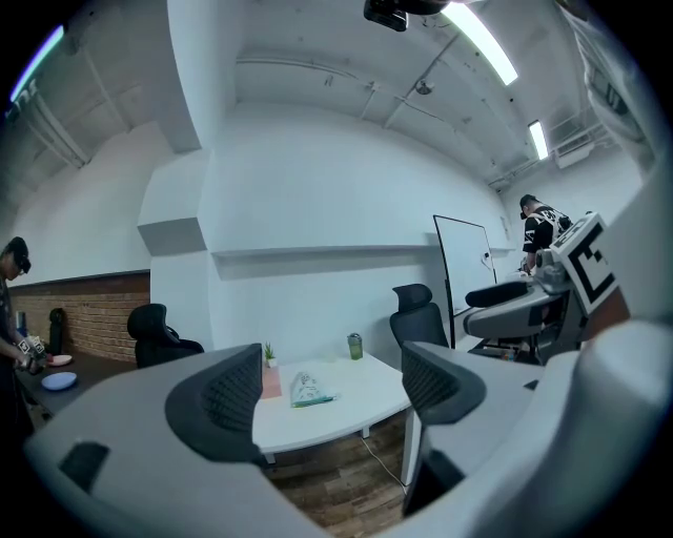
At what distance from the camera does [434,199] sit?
1.53m

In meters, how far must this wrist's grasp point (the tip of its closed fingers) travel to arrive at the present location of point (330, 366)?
0.86

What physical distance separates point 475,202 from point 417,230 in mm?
1836

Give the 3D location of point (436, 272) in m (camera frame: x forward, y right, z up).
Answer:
(1.521, 1.083, -0.051)

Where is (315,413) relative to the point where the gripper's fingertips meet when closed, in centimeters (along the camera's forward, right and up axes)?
(32.5, -7.4, -45.5)

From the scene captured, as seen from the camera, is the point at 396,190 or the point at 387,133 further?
the point at 387,133

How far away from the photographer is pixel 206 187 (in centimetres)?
70.1

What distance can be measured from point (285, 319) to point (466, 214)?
8.193 feet

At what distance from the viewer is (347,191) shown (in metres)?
1.15

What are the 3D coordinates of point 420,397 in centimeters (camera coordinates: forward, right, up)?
(6.1, 4.3, -6.6)

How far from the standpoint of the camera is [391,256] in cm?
135.2

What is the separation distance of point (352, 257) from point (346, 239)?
213 mm

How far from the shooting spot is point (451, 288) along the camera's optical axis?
113.5 centimetres

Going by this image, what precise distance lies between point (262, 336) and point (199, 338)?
0.38 metres

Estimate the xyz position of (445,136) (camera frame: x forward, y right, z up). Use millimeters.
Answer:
(1577, 1553, 1863)

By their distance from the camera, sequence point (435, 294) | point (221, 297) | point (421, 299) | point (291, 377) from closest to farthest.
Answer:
point (291, 377) → point (221, 297) → point (421, 299) → point (435, 294)

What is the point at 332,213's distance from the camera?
1.06m

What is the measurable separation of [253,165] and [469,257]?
2.07m

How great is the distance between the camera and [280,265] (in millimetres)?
1044

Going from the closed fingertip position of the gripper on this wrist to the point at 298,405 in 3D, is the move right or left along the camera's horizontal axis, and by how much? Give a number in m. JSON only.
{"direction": "left", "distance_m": 0.145}

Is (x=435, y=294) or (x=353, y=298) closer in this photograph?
(x=353, y=298)

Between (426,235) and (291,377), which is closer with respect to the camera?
(291,377)

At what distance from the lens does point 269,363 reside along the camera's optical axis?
27.84 inches

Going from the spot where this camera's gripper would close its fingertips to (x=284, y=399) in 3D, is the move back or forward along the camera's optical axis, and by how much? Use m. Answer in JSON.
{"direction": "forward", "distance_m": 0.409}

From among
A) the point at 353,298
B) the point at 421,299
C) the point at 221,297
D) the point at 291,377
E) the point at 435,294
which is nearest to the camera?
the point at 291,377

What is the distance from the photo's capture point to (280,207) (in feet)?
3.13

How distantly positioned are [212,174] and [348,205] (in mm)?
944
